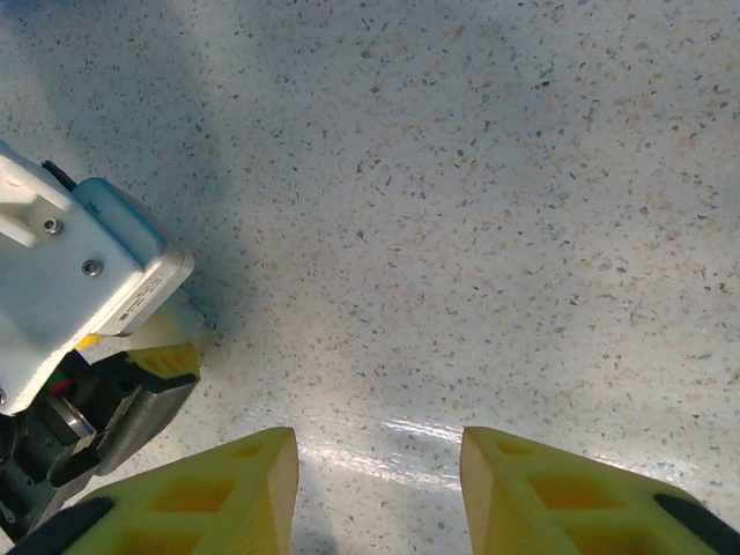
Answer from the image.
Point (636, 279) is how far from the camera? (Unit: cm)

18.0cm

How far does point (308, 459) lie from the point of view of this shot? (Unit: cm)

23.7cm

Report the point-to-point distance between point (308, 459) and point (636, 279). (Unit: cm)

17.7cm

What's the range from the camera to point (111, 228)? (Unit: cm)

14.4cm

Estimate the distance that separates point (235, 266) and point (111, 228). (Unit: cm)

10.1cm

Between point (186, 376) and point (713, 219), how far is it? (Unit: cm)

23.2cm

